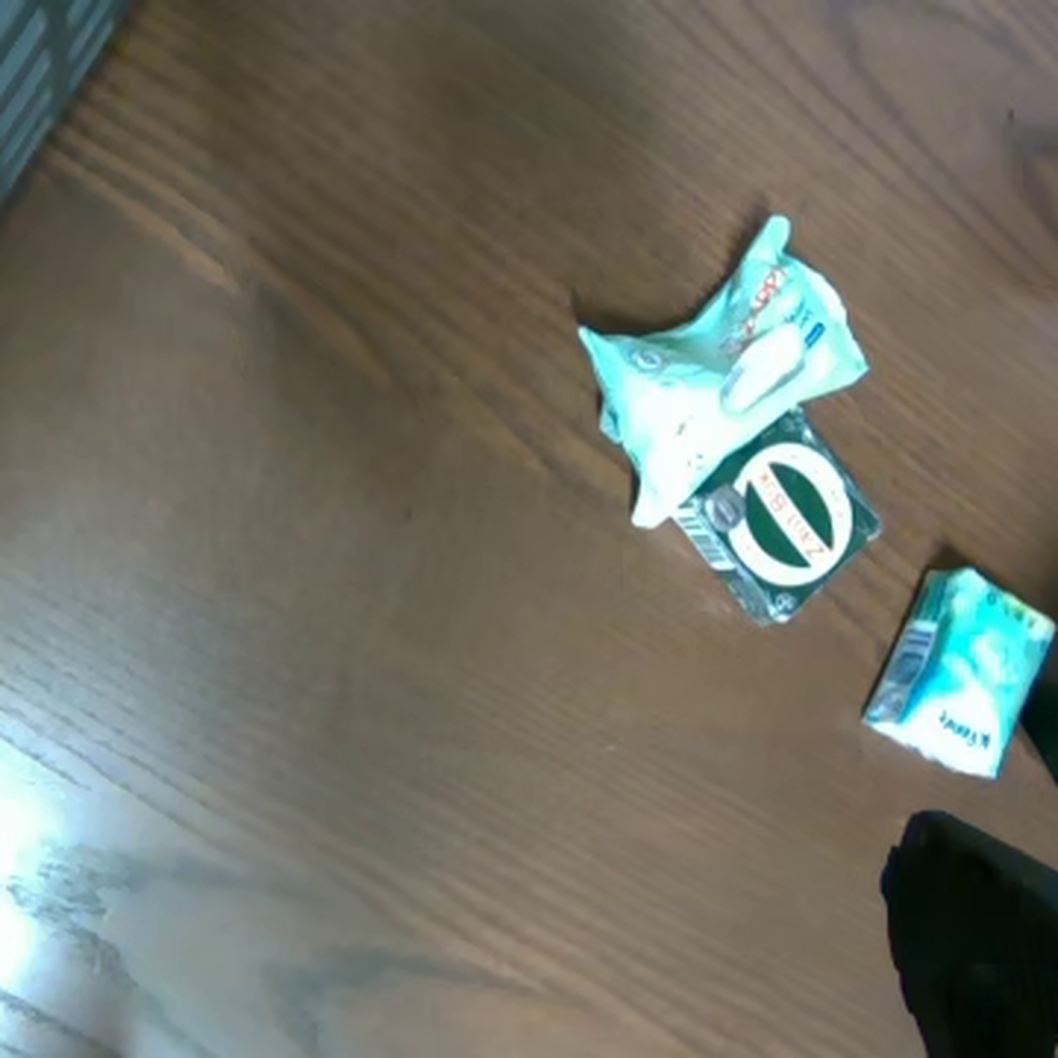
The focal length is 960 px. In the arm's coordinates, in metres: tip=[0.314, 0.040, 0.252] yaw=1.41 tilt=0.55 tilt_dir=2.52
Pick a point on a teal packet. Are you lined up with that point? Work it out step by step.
Teal packet: pixel (977, 636)
Going straight down, the gripper lands at: (225, 644)
Error right in the image ≈ 0.305 m
Error up in the image ≈ 0.002 m
Image right, in the arm's axes = (cos(yaw), sin(yaw)) = (cos(1.41), sin(1.41)) = (0.160, 0.987)
Image up, in the arm's axes = (-sin(yaw), cos(yaw)) = (-0.987, 0.160)
Move = error right · image right + error up · image up = 0.305 · (0.160, 0.987) + 0.002 · (-0.987, 0.160) = (0.047, 0.301) m
New position = tip + move = (0.314, 0.040) + (0.047, 0.301) = (0.361, 0.341) m
Distance to move = √(0.047² + 0.301²) = 0.305 m
Lined up (within 0.02 m)? 0.305 ≥ 0.02, so no
